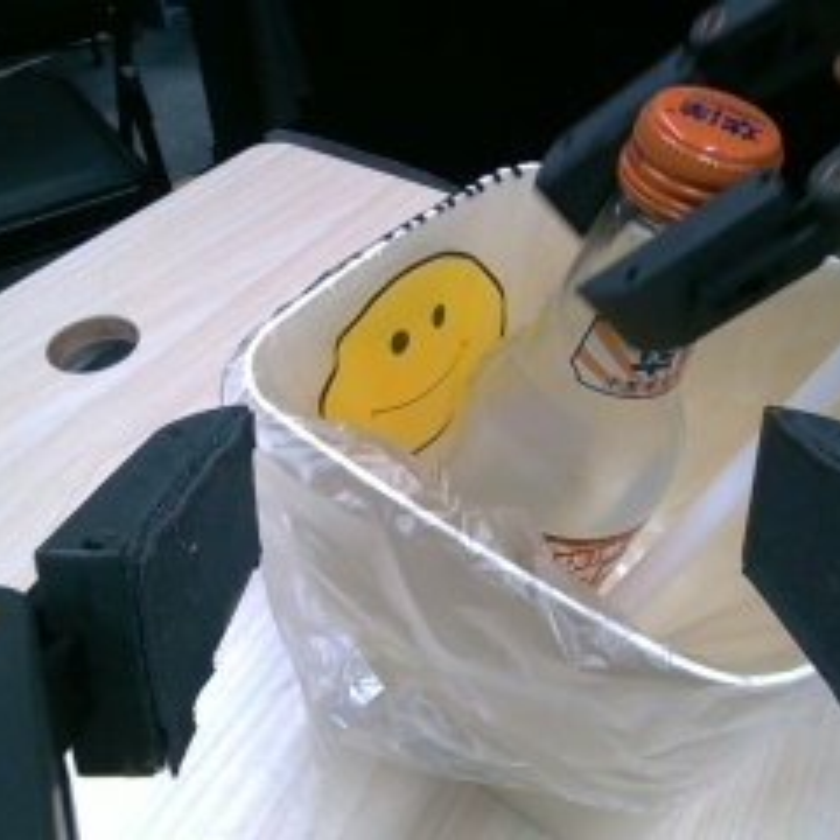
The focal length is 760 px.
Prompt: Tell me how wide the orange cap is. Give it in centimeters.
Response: 2.8 cm

